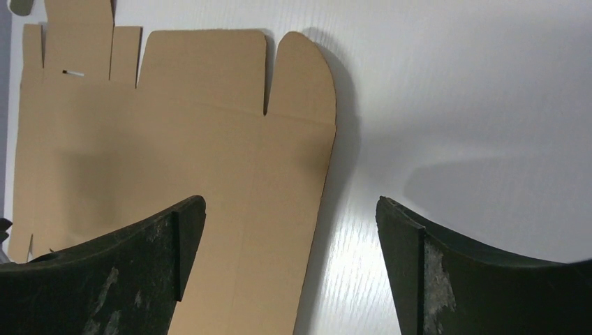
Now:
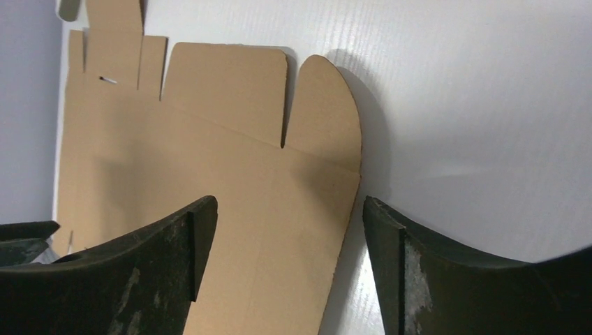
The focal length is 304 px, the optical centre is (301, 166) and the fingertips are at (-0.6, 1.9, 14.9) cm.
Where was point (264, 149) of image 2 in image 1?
[247, 119]
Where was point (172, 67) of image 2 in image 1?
[147, 55]
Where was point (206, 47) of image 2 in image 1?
[184, 33]
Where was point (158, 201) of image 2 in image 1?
[136, 188]
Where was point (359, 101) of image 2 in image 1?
[331, 69]
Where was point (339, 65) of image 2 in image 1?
[313, 40]
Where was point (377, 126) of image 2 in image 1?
[348, 92]
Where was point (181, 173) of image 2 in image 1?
[160, 156]
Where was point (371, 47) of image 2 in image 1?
[339, 24]
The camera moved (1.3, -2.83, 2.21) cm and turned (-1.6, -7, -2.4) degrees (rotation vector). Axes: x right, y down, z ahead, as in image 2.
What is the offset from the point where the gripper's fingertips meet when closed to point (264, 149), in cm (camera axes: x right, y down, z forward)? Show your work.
In image 1: (247, 119)
Lens distortion: small
Corrected for the turn = (247, 119) rotated by (1.6, 7, 2.4) degrees = (287, 110)
Shift in y = 110 − 149 = -39 px
Pixels from centre = 110 − 166 = -56 px
Depth = (focal length × move down − pixels from centre × move ahead) / shift = (304 × (-2.83) − (-56) × 2.21) / (-39) = (-860.32 − (-123.76)) / (-39) = -736.56 / (-39) = 18.9 cm
Right of the camera = (x − centre x) × depth / focal length = (264 − 301) × 18.9 / 304 = -2.3 cm
Down from the camera = (y − centre y) × depth / focal length = (149 − 166) × 18.9 / 304 = -1.1 cm
Offset = (right, down, depth) − fingertips = (-2.3, -1.1, 18.9) − (-0.6, 1.9, 14.9) = (-1.7, -3.0, 4.0) cm
Would closing now pinch that exact spot? no
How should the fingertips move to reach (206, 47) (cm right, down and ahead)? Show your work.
In image 1: (184, 33)
Lens distortion: small
Corrected for the turn = (184, 33) rotated by (1.6, 7, 2.4) degrees = (229, 24)
Shift in x = 229 − 206 = 23 px
Pixels from centre = 229 − 301 = -72 px
Depth = (focal length × move right − pixels from centre × move ahead) / shift = (304 × 1.3 − (-72) × 2.21) / 23 = (395.2 − (-159.12)) / 23 = 554.32 / 23 = 24.1 cm
Right of the camera = (x − centre x) × depth / focal length = (206 − 301) × 24.1 / 304 = -7.5 cm
Down from the camera = (y − centre y) × depth / focal length = (47 − 166) × 24.1 / 304 = -9.4 cm
Offset = (right, down, depth) − fingertips = (-7.5, -9.4, 24.1) − (-0.6, 1.9, 14.9) = (-6.9, -11.3, 9.2) cm
Would closing now pinch that exact spot? no
